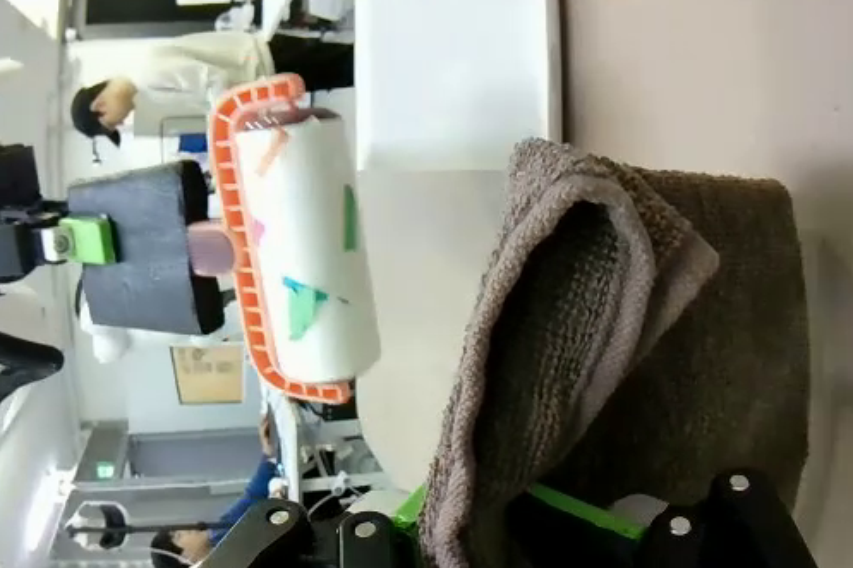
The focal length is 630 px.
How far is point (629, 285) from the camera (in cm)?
10.5
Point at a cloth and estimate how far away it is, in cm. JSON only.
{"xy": [620, 376], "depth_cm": 10.9}
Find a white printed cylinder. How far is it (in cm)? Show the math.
Position in the image: (296, 175)
Opposite edges: (286, 113), (327, 381)
Size in pixels = √((327 − 286)² + (381 − 113)²) = 271 px
Physical size ≈ 10.2 cm
Depth = focal length × physical size / size in pixels = 630 × 10.2 / 271 = 23.7 cm
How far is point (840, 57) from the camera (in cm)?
14.3
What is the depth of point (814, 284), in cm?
16.3
